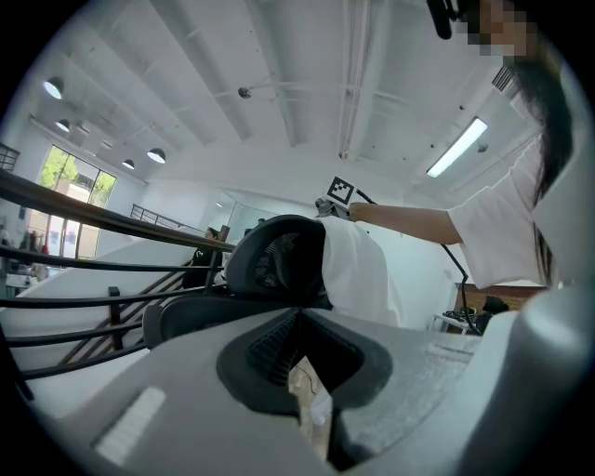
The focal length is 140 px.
Prompt: Any idea how far pixel [359, 184] is from the chair seen at [270, 256]? Roughly is fine. Use a full sentence.
Response: The Euclidean distance from pixel [359, 184] to the chair seen at [270, 256] measures 2.9 m.

Prompt: Say which is more distant from the camera: the chair seen at [270, 256] or pixel [312, 200]. Use a full sentence.
Response: In terms of distance to the camera, between the chair seen at [270, 256] and pixel [312, 200] the larger belongs to pixel [312, 200].

Prompt: Pixel [222, 185] closer than pixel [183, 152]?
Response: yes

